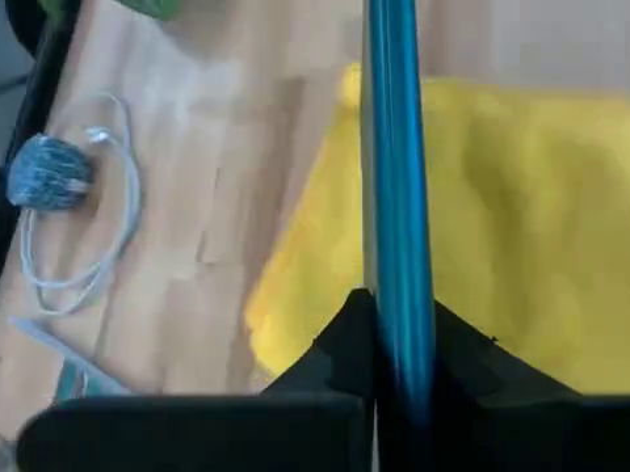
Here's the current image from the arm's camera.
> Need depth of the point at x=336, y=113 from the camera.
about 232mm
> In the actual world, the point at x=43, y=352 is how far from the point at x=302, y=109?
about 274mm
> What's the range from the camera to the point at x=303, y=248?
about 223mm
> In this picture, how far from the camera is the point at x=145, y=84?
about 384mm
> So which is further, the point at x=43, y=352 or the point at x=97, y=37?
the point at x=97, y=37
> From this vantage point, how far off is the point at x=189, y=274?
about 287mm
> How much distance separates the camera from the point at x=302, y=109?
about 265mm
